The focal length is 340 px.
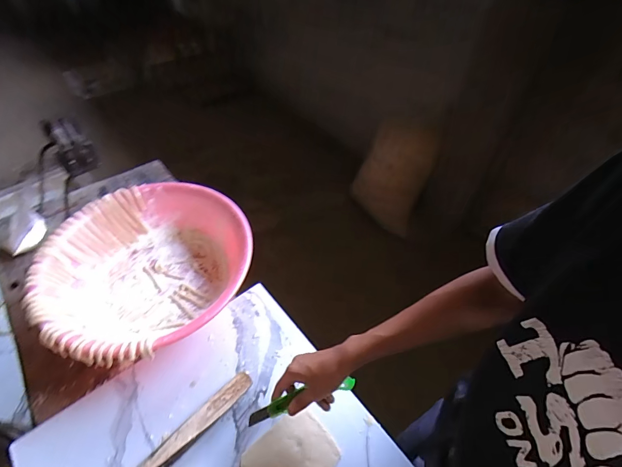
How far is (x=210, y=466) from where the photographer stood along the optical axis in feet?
1.77

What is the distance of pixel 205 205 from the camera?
82.3 centimetres

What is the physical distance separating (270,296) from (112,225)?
41.2 cm

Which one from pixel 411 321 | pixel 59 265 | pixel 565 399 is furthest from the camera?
pixel 59 265

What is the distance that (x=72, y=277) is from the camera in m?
0.70

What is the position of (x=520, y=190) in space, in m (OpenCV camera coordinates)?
(1.028, -0.212, 1.648)

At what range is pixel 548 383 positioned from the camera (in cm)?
28.0

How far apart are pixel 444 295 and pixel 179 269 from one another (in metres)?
0.60

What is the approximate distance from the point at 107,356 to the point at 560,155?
1864 mm

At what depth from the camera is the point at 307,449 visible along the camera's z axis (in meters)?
0.55

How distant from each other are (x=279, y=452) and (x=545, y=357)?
44.3cm

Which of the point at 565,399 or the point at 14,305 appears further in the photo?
the point at 14,305

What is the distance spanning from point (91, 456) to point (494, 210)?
1816 millimetres

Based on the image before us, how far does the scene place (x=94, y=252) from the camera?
2.499ft

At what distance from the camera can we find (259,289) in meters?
0.75

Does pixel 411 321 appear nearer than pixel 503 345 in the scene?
No

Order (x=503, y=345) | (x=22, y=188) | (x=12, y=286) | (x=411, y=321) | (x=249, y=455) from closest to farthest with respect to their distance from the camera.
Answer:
1. (x=503, y=345)
2. (x=411, y=321)
3. (x=249, y=455)
4. (x=12, y=286)
5. (x=22, y=188)

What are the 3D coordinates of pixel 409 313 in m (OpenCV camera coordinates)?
(0.135, 0.110, 0.461)

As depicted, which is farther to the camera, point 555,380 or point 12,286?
point 12,286

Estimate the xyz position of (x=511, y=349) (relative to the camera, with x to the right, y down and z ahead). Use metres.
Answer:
(0.192, 0.112, 0.323)

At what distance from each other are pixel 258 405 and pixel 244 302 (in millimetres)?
213

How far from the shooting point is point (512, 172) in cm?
157.9

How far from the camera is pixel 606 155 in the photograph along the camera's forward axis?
1557 millimetres
